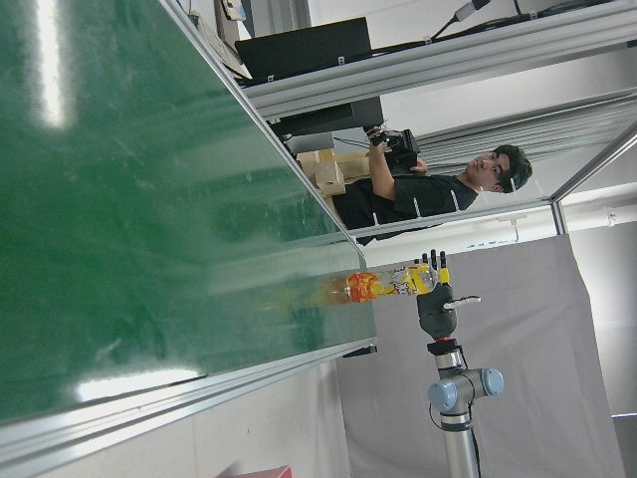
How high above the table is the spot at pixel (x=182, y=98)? 0.0cm.
